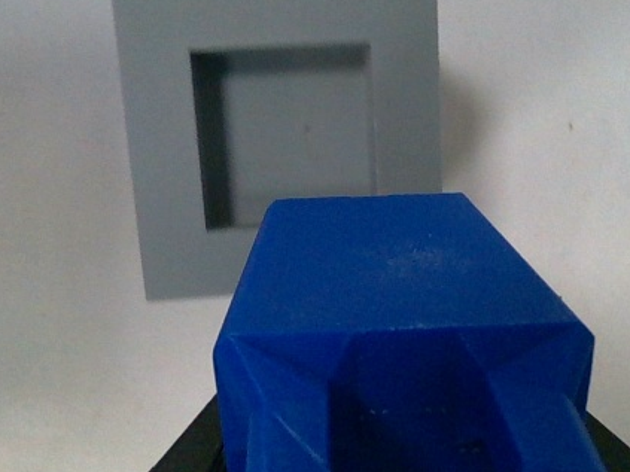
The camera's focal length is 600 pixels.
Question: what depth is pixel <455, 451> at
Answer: 2.7 inches

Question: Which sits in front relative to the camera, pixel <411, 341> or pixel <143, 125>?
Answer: pixel <411, 341>

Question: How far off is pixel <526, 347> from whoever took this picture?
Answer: 2.7 inches

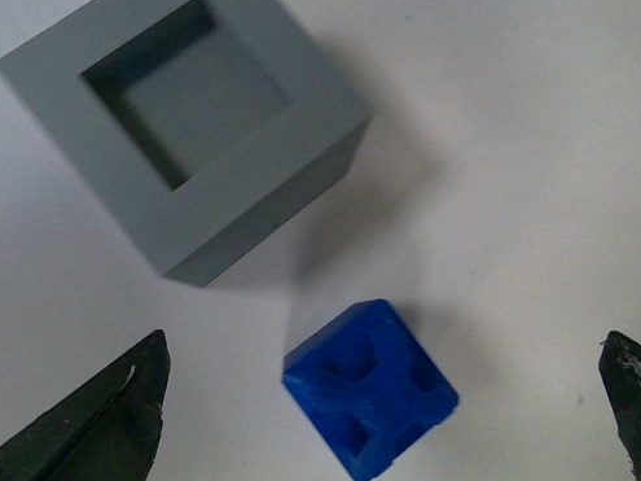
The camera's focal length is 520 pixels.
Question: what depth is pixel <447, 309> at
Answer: 10.0 inches

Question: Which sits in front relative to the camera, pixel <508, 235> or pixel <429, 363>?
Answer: pixel <429, 363>

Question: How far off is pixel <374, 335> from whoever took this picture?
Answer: 6.4 inches

